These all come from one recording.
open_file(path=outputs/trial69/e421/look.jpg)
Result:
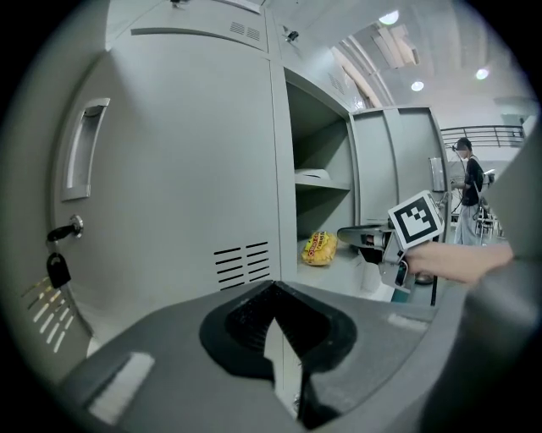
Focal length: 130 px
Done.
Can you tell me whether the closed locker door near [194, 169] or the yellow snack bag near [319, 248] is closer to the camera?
The closed locker door
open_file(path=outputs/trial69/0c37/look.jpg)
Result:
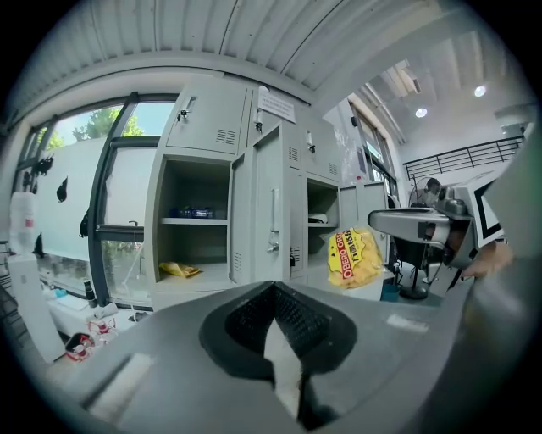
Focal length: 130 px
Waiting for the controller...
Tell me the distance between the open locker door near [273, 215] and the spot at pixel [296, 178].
34.2cm
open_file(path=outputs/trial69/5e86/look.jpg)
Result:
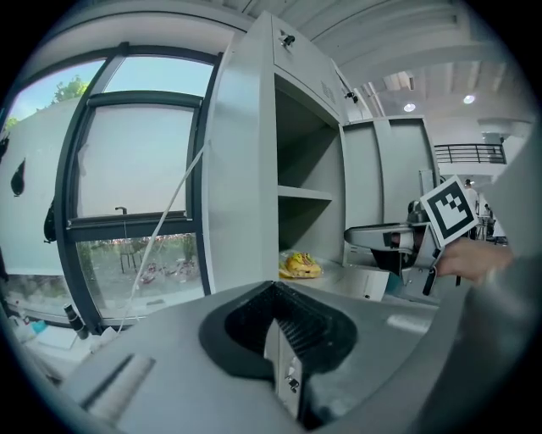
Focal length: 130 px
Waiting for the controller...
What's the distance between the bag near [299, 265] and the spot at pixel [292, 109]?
38.5cm
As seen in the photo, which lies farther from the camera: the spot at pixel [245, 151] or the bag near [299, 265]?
The bag near [299, 265]
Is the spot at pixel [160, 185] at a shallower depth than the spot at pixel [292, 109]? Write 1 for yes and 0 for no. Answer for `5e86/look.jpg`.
0
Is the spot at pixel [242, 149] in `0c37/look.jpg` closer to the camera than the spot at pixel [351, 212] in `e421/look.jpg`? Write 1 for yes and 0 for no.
0
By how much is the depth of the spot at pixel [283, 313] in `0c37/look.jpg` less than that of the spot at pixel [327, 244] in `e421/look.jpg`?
19.3cm
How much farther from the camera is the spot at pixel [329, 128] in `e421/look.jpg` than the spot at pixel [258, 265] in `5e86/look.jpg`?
21.5cm
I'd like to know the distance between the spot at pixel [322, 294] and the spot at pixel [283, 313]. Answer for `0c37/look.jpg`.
3.6cm
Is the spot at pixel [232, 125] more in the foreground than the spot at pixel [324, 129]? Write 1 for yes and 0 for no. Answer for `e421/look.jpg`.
1
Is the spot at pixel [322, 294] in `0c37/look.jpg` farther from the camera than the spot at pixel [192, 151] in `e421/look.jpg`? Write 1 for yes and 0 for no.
0
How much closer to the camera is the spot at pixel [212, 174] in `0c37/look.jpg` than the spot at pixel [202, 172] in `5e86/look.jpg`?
12.7cm
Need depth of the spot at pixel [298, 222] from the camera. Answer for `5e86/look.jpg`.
49.1cm
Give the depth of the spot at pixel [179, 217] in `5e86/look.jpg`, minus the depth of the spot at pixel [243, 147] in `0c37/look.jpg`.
20.7cm
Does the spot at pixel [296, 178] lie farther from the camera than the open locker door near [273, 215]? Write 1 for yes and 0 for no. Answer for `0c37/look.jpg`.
1
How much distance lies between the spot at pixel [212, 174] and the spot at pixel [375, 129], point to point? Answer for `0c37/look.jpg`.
564.4cm
